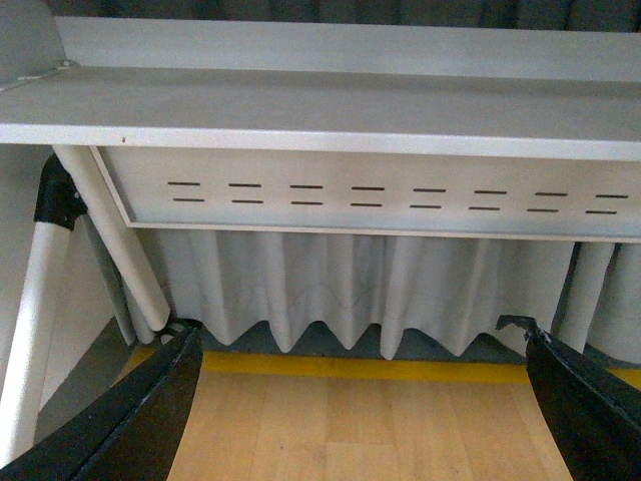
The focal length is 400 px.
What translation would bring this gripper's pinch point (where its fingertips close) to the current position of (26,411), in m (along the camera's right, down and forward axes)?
(-0.336, 0.163, 0.340)

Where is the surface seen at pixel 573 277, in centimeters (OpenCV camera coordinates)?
(45.5, 5.5, 71.1)

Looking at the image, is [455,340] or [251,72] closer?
[251,72]

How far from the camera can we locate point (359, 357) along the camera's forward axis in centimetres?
84.8

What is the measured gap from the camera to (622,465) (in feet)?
0.231

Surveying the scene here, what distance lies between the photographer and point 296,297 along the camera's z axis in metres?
0.774

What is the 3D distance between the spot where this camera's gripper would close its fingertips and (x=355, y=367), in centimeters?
75.9

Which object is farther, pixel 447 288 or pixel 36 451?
pixel 447 288

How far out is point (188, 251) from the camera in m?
0.735

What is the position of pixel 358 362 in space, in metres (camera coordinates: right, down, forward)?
(0.079, 0.242, 0.833)

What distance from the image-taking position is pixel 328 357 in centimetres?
84.4

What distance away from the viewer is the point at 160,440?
0.264 ft

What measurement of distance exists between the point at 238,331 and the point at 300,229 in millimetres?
327

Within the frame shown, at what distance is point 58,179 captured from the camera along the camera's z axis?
1.721ft

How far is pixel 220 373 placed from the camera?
0.799 meters

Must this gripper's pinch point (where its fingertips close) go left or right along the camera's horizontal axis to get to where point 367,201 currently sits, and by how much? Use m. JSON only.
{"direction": "right", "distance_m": 0.058}

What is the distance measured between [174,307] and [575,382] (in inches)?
31.87

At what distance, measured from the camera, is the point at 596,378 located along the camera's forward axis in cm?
7.8

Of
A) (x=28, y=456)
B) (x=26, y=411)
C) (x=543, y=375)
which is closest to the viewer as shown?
(x=28, y=456)

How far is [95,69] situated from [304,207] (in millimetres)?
351

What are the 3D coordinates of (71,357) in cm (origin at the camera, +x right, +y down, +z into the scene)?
(-38.0, 17.0, 60.6)

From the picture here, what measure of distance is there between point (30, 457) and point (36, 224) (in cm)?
57.2

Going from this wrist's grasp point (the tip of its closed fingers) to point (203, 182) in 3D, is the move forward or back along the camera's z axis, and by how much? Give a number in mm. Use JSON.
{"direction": "forward", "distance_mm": 458}

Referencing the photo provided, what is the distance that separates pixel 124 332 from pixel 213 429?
0.862ft

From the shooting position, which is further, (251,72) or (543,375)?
(251,72)

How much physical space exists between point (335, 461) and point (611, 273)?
22.80 inches

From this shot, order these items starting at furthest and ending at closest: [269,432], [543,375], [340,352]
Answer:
[340,352]
[269,432]
[543,375]
